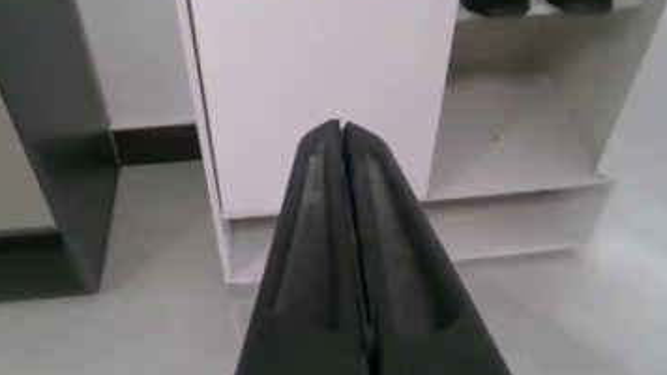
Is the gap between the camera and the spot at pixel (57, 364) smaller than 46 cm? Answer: no
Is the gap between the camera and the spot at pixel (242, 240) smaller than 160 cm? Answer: yes
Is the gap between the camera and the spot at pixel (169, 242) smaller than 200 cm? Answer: yes
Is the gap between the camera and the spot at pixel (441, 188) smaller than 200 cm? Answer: yes
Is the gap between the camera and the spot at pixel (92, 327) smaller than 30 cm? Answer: no
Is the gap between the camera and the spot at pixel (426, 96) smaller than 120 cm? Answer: yes
